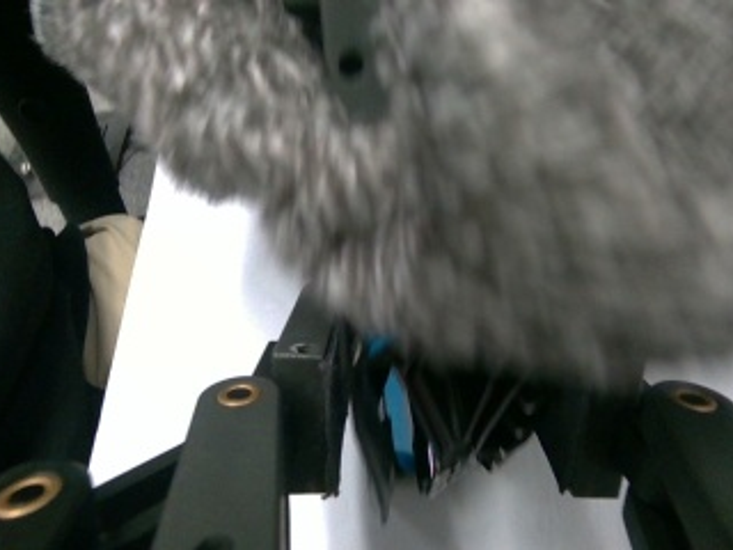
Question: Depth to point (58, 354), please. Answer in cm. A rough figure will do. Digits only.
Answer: 23

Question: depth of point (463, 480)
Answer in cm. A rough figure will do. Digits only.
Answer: 12

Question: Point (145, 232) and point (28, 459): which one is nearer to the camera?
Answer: point (145, 232)

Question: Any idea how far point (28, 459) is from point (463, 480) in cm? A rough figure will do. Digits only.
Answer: 18

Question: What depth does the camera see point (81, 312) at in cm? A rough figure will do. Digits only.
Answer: 27

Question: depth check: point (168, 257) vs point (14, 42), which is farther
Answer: point (14, 42)

